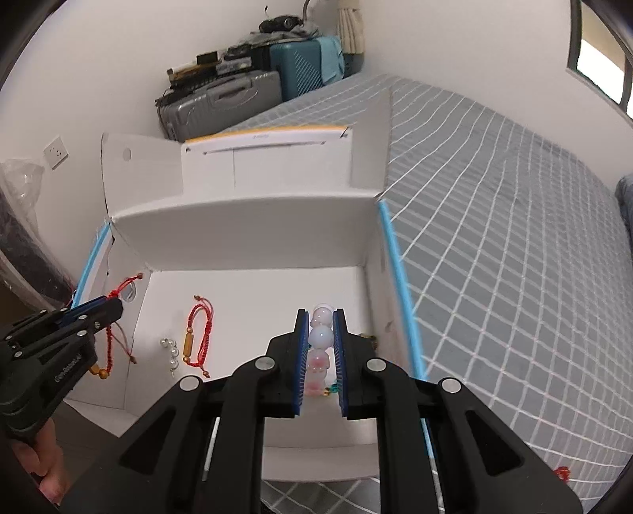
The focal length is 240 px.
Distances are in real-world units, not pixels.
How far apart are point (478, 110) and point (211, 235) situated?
1.055 m

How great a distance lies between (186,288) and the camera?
0.301 meters

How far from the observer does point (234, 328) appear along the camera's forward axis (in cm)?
27.0

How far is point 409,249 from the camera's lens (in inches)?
13.50

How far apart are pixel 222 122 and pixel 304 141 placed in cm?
47.2

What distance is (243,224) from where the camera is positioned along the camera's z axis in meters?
0.253

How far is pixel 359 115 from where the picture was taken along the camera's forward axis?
0.684 meters

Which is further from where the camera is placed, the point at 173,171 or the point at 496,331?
the point at 173,171

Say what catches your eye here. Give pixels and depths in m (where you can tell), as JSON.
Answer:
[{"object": "pale pink bead bracelet", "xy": [319, 340]}, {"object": "grey checked cover", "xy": [495, 178], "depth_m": 0.499}]

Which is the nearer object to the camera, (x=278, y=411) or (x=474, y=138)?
(x=278, y=411)

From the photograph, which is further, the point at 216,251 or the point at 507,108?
the point at 507,108

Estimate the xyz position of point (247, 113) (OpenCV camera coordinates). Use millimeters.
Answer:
(-275, -517, 733)

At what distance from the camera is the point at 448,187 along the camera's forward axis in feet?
1.503

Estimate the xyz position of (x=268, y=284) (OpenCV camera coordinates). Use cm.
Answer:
(-7.1, 3.4, 30.6)

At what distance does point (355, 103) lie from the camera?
744mm

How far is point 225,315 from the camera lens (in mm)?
279

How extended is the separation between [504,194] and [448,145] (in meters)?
0.229

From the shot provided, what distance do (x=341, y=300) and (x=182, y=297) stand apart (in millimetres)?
216
